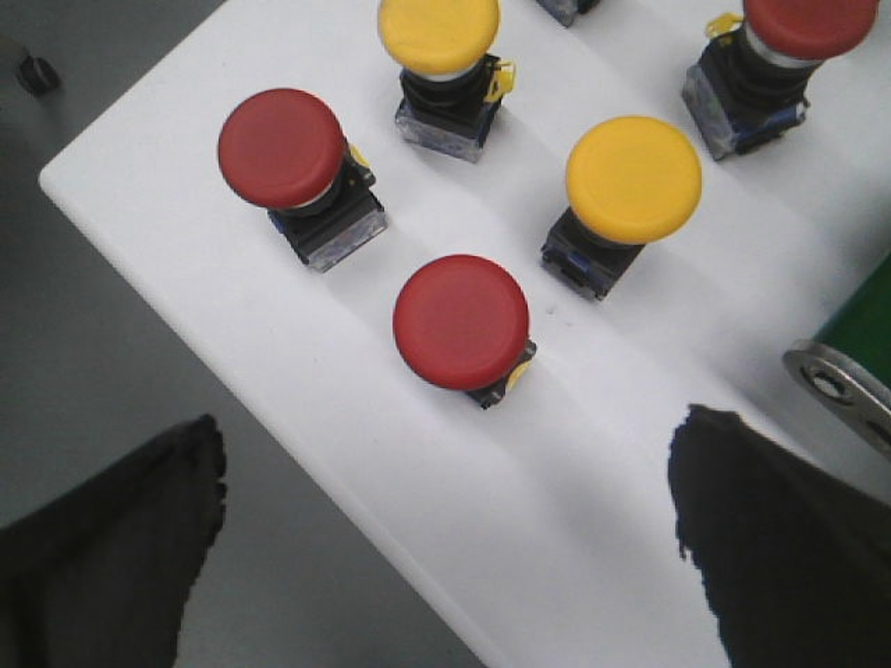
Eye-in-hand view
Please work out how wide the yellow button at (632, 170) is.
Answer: 1.5 in
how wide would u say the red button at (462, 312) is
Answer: 1.5 in
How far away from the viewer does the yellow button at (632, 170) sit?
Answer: 7.6 in
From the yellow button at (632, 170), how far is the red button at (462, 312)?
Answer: 2.5 in
